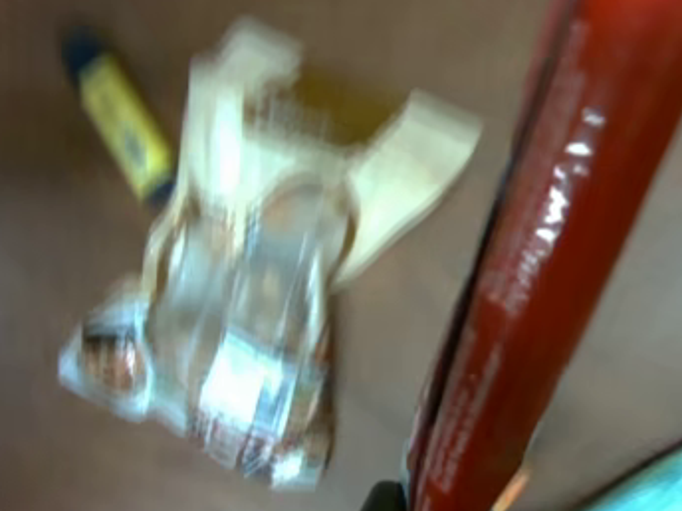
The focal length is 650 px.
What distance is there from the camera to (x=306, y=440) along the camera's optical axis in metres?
0.336

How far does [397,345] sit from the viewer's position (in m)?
0.343

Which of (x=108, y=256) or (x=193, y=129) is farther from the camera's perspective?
(x=108, y=256)

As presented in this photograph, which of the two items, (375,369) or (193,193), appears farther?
(193,193)

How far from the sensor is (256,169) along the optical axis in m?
0.348

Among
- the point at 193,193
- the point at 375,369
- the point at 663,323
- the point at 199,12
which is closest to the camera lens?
the point at 663,323

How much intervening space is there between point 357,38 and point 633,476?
0.279 metres

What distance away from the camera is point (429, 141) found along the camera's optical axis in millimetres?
343

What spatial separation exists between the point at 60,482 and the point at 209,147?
0.219m

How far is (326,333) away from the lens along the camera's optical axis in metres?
0.348

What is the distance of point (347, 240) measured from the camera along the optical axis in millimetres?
339

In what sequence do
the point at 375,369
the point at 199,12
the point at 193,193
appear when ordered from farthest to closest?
the point at 199,12
the point at 193,193
the point at 375,369

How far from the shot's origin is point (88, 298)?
1.350 feet

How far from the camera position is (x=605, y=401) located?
0.997ft

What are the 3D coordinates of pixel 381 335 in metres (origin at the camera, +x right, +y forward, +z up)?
(0.023, 0.347, -0.043)

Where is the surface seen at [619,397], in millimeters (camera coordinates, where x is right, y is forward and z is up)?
(139, 302, -71)

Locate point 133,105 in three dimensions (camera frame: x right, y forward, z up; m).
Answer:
(-0.118, 0.400, 0.087)

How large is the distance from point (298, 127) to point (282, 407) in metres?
0.144

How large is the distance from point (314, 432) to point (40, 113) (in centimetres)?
27.0

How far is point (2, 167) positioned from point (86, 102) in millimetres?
70

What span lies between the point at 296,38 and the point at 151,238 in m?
0.145

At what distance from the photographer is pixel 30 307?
1.392ft

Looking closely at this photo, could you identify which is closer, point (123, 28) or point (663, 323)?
point (663, 323)
